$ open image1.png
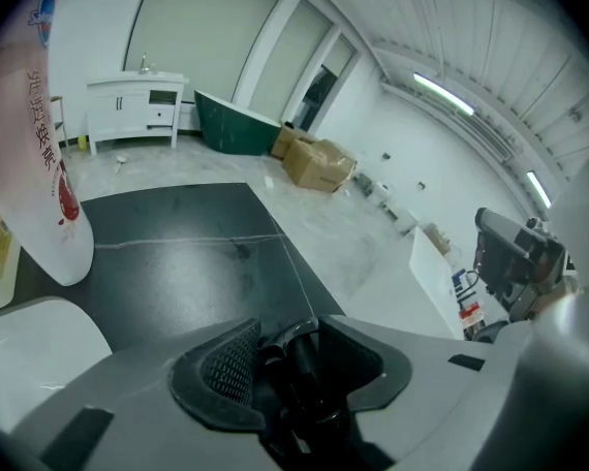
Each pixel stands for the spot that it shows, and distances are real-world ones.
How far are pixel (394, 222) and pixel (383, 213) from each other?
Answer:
approximately 0.35 metres
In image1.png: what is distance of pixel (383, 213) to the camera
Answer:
approximately 3.52 metres
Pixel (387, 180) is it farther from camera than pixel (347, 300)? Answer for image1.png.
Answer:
yes
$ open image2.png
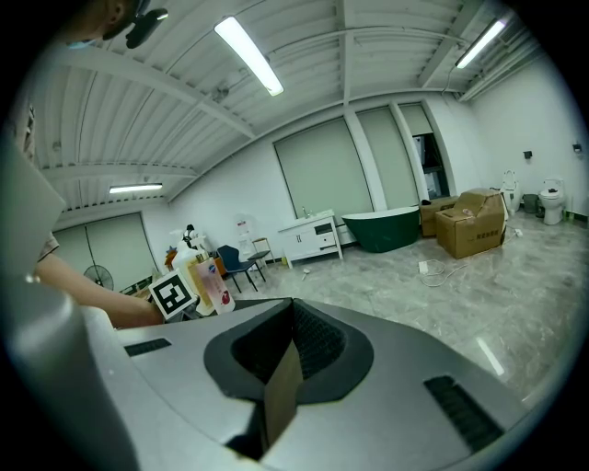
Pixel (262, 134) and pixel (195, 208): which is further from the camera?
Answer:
pixel (195, 208)
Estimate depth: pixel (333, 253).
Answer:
approximately 2.61 metres
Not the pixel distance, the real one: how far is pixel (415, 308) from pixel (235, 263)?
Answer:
approximately 2.47 metres
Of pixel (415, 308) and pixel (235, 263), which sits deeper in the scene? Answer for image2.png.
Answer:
pixel (235, 263)
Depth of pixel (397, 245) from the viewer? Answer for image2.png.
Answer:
approximately 1.87 metres
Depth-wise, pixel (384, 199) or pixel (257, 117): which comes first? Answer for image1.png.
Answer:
pixel (257, 117)
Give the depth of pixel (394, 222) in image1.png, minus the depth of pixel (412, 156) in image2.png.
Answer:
1.54 metres
